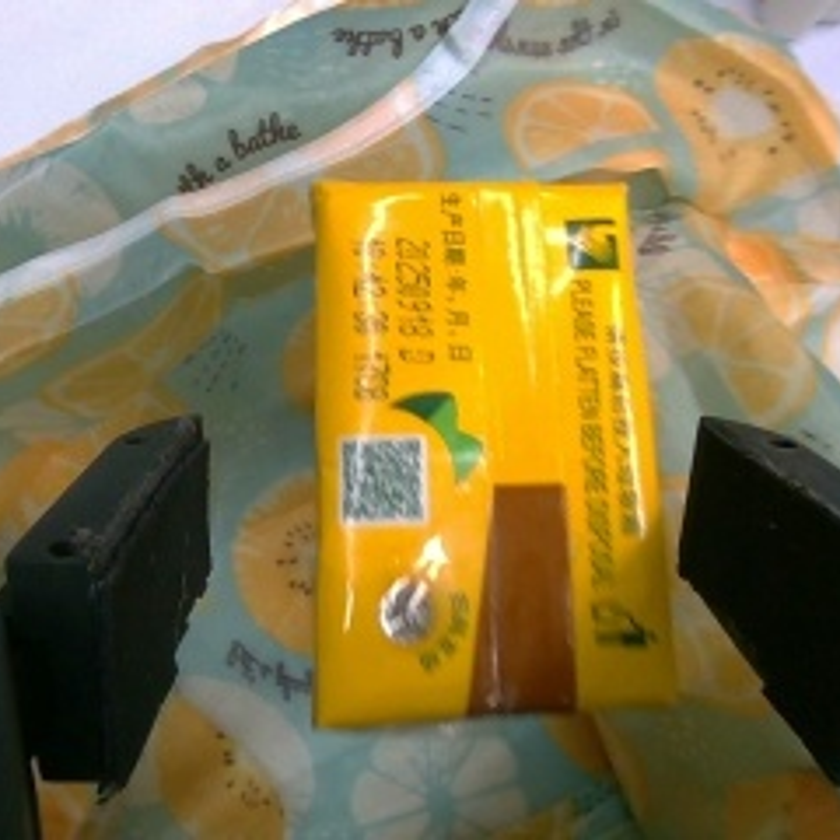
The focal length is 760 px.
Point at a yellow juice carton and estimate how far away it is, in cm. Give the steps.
Position in the image: (491, 614)
Endpoints: (495, 187), (495, 712)
Size in the image = 712 - 187 = 525 px
Physical size ≈ 6.0 cm
Depth = focal length × physical size / size in the image = 760 × 6.0 / 525 = 8.7 cm
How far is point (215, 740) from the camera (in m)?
0.175
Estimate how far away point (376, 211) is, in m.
0.089
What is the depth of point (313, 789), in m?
0.176
